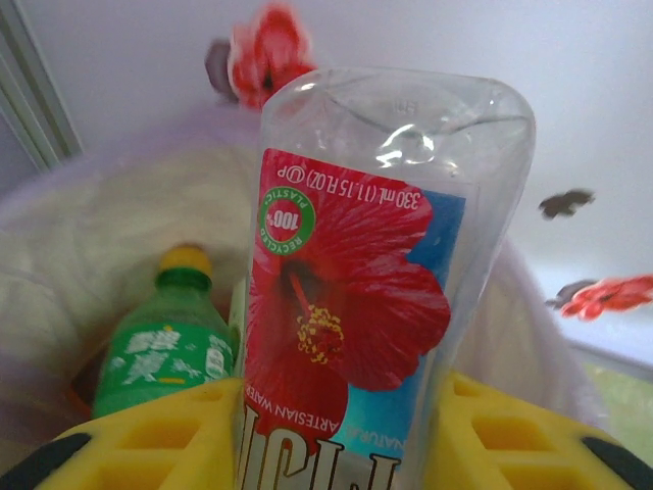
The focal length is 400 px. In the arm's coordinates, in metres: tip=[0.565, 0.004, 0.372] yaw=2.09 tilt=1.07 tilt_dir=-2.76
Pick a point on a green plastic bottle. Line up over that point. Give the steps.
Green plastic bottle: pixel (169, 351)
Where the gripper would land: (331, 370)
Offset right in the image ≈ -0.050 m
Offset up in the image ≈ 0.027 m
Image right, in the arm's axes = (cos(yaw), sin(yaw)) = (cos(2.09), sin(2.09)) = (-0.496, 0.868)
Image up, in the arm's axes = (-sin(yaw), cos(yaw)) = (-0.868, -0.496)
Move = offset right * image right + offset up * image up = -0.050 * (-0.496, 0.868) + 0.027 * (-0.868, -0.496) = (0.001, -0.057) m
New position = tip + move = (0.565, 0.004) + (0.001, -0.057) = (0.566, -0.053) m
Distance to move = sqrt(0.001^2 + (-0.057)^2) = 0.057 m
Lined up before moving (within 0.02 m)? 0.057 >= 0.02, so no
